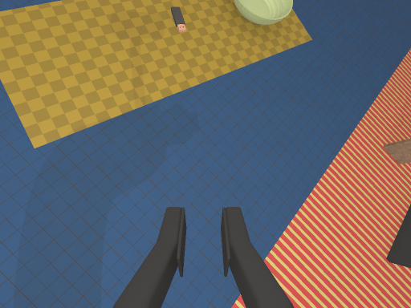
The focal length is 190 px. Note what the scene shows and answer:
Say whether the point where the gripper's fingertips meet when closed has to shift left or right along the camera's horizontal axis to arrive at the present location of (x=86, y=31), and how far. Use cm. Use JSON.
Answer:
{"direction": "left", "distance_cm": 18.4}

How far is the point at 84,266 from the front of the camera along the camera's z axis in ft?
0.776

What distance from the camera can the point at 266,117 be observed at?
34.9 centimetres

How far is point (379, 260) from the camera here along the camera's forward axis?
1.307 meters

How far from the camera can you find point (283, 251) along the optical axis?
115.8 cm

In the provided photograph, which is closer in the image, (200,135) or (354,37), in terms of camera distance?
(200,135)

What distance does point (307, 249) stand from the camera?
119.7cm

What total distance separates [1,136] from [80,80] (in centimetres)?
12.0

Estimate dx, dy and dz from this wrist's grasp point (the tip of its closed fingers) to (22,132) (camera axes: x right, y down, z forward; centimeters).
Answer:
(-23.6, -6.9, 12.9)

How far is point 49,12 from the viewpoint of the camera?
29.4 cm

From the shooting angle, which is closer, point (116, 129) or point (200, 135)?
point (116, 129)

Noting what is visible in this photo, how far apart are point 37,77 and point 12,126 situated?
2.97 inches

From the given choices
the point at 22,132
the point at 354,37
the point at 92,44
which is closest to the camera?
the point at 22,132

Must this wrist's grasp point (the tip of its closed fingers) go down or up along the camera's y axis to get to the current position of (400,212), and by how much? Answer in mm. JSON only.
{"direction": "down", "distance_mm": 393}

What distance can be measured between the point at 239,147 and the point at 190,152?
8.3cm

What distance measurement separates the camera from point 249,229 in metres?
0.296

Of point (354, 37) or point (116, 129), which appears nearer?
point (116, 129)

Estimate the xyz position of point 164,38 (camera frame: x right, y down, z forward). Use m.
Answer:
(-0.069, -0.197, 0.333)

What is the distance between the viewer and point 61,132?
0.861 ft

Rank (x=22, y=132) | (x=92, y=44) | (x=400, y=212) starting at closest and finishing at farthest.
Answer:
(x=22, y=132) < (x=92, y=44) < (x=400, y=212)

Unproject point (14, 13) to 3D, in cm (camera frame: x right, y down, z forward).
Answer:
(-27.6, -20.4, 28.1)

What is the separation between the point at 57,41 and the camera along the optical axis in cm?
28.7

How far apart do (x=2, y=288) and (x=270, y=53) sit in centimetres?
52.2

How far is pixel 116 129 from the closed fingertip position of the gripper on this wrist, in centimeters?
21.7

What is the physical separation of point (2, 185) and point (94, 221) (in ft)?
0.377

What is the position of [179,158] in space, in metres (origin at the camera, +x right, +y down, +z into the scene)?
(-0.040, 0.007, 0.294)

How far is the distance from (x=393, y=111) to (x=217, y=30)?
2069mm
